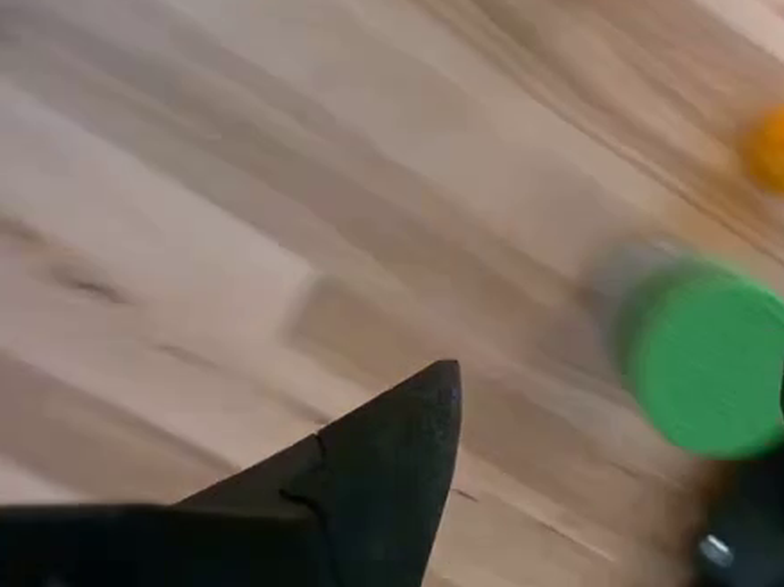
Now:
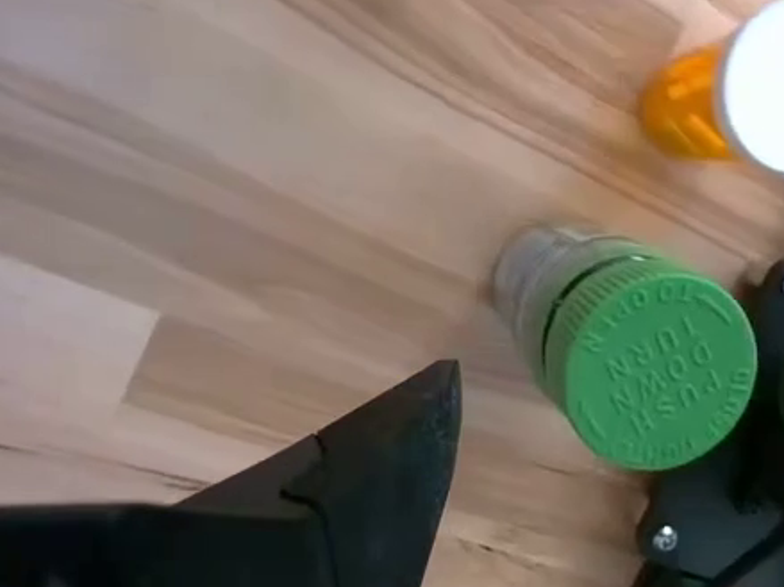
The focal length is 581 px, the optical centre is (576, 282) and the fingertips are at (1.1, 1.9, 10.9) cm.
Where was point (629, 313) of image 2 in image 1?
[704, 322]
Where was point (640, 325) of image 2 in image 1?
[713, 333]
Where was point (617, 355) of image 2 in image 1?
[690, 362]
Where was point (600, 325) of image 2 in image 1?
[677, 332]
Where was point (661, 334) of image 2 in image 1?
[730, 338]
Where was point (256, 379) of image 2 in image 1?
[385, 339]
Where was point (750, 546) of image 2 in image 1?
out of view
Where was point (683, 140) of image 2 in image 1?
[779, 178]
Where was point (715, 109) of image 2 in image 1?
out of view
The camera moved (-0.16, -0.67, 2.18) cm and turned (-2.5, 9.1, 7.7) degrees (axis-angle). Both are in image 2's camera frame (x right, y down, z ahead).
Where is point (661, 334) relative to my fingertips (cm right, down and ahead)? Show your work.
Match in image 1: (730, 338)
Lens distortion: small
Without the rotation = (730, 338) rotated by (2.5, -9.1, -7.7) degrees = (639, 297)
Shift in y = 297 − 334 = -37 px
Pixels from centre = 297 − 282 = 15 px
Depth = (focal length × move down − pixels from centre × move ahead) ÷ shift = (581 × (-0.67) − 15 × 2.18) ÷ (-37) = (-389.27 − 32.7) ÷ (-37) = -421.97 ÷ (-37) = 11.4 cm
Right of the camera = (x − centre x) × depth ÷ focal length = (661 − 576) × 11.4 ÷ 581 = 1.7 cm
Down from the camera = (y − centre y) × depth ÷ focal length = (334 − 282) × 11.4 ÷ 581 = 1.0 cm
From the fingertips = (right, down, depth) − fingertips = (1.7, 1.0, 11.4) − (1.1, 1.9, 10.9) = (0.6, -0.9, 0.5) cm
Between the fingers? maybe
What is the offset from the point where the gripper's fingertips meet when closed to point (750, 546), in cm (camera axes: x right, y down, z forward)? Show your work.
Match in image 1: out of view, so can't triangulate
Estimated depth ≈ 22.2 cm
Right of the camera = (x − centre x) × depth ÷ focal length = (750 − 576) × 22.2 ÷ 581 = 6.6 cm
Down from the camera = (y − centre y) × depth ÷ focal length = (546 − 282) × 22.2 ÷ 581 = 10.1 cm
From the fingertips = (right, down, depth) − fingertips = (6.6, 10.1, 22.2) − (1.1, 1.9, 10.9) = (5.5, 8.2, 11.3) cm
Between the fingers? no
